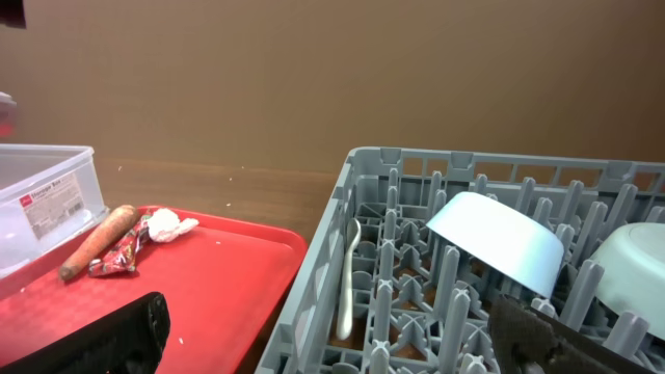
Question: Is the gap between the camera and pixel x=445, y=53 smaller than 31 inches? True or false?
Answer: true

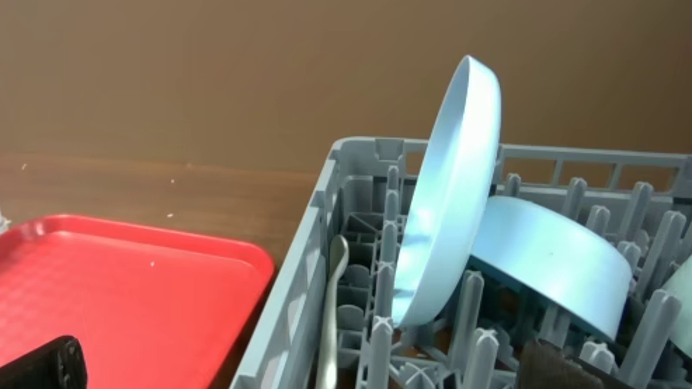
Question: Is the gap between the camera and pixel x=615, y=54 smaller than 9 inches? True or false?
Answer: false

